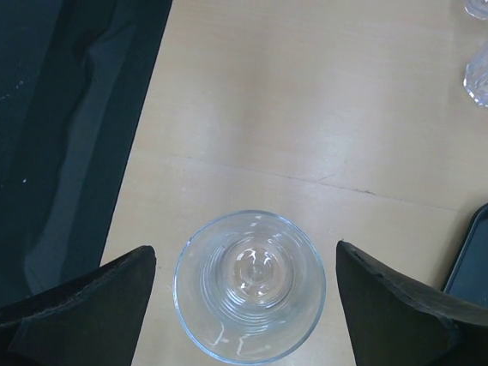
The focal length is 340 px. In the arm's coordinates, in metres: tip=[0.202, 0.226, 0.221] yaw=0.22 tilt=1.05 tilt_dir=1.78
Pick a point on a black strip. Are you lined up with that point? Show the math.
Black strip: pixel (57, 129)
Going straight down, the gripper lands at: (251, 262)
Error right in the image ≈ -0.214 m
Error up in the image ≈ 0.149 m
Image right, in the arm's axes = (cos(yaw), sin(yaw)) = (cos(0.22), sin(0.22)) = (0.976, 0.218)
Image up, in the arm's axes = (-sin(yaw), cos(yaw)) = (-0.218, 0.976)
Move = error right × image right + error up × image up = -0.214 × (0.976, 0.218) + 0.149 × (-0.218, 0.976) = (-0.241, 0.099) m
Goal = tip + move = (0.202, 0.226) + (-0.241, 0.099) = (-0.039, 0.325) m
Length of the move = √((-0.241)² + 0.099²) = 0.261 m
Lined up (within 0.02 m)? 0.261 ≥ 0.02, so no
